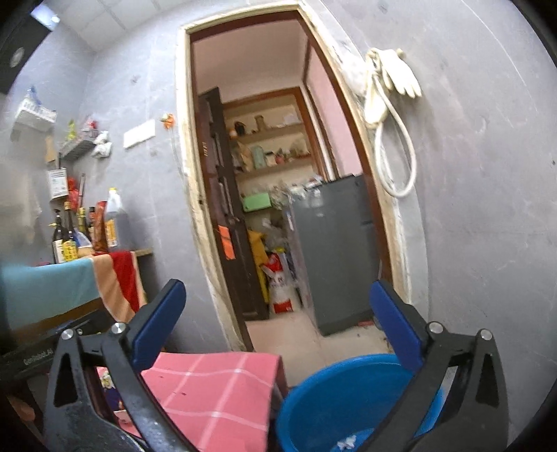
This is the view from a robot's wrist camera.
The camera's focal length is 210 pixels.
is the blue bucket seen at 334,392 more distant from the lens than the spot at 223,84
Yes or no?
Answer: no
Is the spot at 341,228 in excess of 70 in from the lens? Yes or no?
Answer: no
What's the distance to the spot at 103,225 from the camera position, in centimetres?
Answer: 62.4 cm
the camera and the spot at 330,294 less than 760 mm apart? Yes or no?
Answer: no
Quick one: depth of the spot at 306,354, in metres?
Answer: 0.986 m
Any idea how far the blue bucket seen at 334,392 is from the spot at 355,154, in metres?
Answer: 1.337 m
